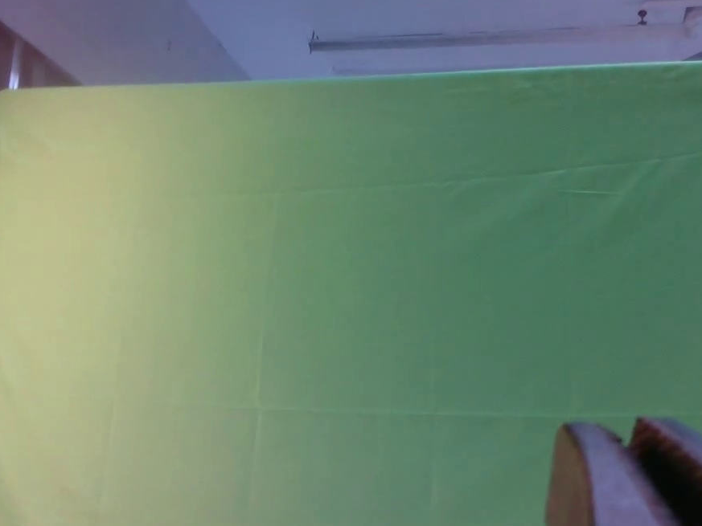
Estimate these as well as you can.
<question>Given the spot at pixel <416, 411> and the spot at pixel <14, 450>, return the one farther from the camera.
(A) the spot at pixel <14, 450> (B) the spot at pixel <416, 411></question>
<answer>(A) the spot at pixel <14, 450></answer>
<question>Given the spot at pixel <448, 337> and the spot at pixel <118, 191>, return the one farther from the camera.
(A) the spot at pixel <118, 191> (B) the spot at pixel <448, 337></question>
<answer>(A) the spot at pixel <118, 191></answer>
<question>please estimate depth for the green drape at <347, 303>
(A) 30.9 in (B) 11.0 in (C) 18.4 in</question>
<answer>(A) 30.9 in</answer>
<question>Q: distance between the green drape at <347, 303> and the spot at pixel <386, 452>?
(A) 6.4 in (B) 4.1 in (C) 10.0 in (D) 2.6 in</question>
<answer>(A) 6.4 in</answer>
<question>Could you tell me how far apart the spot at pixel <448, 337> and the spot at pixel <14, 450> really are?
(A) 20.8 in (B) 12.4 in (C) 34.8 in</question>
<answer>(A) 20.8 in</answer>
